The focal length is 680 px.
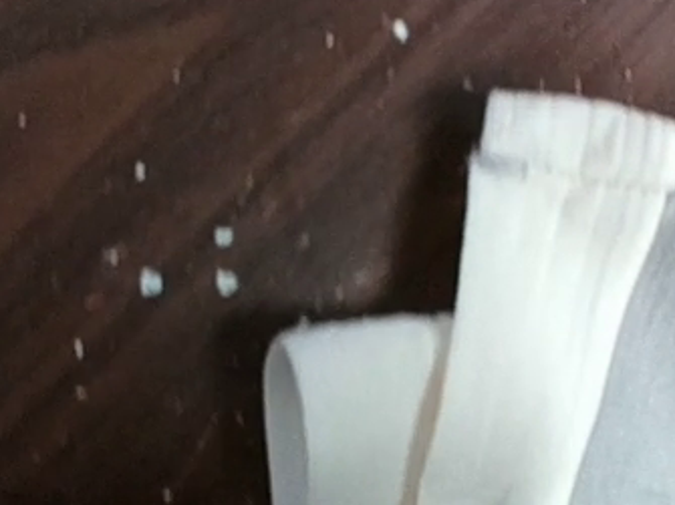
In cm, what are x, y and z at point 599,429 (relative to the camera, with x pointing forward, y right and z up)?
(12.6, 5.2, -3.6)

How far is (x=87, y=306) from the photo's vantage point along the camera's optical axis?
101 mm

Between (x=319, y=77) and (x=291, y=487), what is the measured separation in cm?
6.9

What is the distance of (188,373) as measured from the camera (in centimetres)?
10.6

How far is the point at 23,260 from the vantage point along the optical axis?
0.10 meters

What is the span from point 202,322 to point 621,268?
75 mm

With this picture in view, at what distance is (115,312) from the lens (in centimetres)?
10.2

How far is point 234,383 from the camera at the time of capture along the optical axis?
0.11 meters

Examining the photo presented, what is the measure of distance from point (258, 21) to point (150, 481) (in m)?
0.08

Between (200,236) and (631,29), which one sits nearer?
(200,236)

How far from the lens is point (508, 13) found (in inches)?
5.02

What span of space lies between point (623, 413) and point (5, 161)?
0.407 feet

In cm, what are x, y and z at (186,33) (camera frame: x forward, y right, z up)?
(10.7, -2.5, 3.6)

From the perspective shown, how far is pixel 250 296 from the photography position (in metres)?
0.11

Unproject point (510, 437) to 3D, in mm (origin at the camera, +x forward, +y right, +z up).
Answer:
(111, 30, -32)

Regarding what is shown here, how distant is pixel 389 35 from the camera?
119mm

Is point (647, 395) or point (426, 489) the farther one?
point (647, 395)

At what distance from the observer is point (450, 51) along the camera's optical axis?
123mm

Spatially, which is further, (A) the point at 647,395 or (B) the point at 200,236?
(A) the point at 647,395

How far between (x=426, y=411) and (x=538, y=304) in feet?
0.09

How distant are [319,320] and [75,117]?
5.2cm
